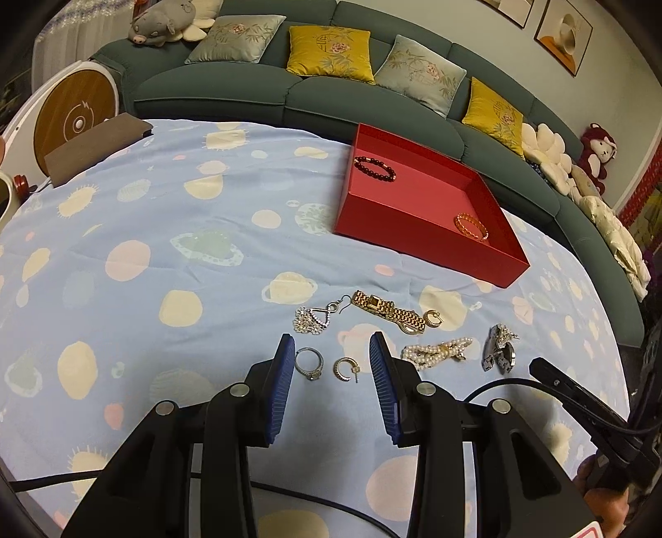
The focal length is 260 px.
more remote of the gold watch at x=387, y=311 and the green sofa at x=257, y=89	The green sofa
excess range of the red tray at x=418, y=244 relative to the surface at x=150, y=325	101 millimetres
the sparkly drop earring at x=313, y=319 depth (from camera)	194 millimetres
